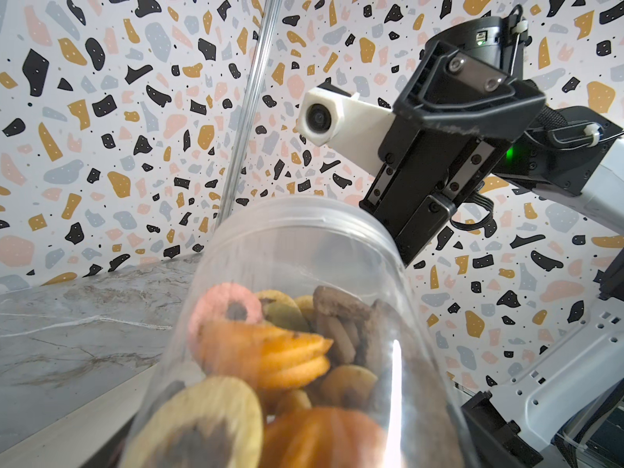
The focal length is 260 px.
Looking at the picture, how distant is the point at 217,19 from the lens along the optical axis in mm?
627

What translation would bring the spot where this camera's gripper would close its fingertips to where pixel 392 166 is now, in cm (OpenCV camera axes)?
(6.2, -10.0, 10.4)

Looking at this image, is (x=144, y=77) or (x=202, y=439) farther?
(x=144, y=77)

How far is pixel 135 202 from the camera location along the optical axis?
0.596 m

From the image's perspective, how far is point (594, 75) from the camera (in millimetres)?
550

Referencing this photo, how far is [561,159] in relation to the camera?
219mm

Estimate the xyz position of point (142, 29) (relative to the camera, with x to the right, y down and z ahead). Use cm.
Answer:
(-32.2, -36.2, 49.9)

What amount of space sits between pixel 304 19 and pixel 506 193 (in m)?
0.664

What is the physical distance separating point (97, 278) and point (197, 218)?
29.6 centimetres

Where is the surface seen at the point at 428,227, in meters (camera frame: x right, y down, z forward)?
(0.084, -0.004, 0.193)

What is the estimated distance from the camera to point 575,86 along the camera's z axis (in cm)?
56.0

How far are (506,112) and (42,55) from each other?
0.601 m

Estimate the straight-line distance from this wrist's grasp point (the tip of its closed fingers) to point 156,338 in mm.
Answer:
462

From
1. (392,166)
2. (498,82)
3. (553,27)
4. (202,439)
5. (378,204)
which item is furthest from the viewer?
(553,27)

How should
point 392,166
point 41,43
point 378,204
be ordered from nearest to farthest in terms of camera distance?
point 392,166, point 378,204, point 41,43

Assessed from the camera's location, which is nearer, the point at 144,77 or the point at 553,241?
the point at 144,77

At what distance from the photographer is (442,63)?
14.3cm

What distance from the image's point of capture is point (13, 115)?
38.4 cm

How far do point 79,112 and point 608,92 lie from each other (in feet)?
3.254

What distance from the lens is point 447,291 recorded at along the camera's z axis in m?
0.664

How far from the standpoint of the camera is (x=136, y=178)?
0.581 meters

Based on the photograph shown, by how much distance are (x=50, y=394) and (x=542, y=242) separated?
2.932 ft

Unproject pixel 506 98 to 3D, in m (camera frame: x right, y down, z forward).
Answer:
(0.092, -0.060, 0.130)

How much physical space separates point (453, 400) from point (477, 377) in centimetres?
76.5

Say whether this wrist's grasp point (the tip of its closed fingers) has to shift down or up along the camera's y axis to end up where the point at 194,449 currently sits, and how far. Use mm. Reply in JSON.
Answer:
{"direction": "up", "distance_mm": 19}

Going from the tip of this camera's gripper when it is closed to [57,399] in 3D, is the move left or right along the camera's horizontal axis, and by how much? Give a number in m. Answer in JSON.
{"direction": "left", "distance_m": 0.313}

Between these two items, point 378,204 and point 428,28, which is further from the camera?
point 428,28
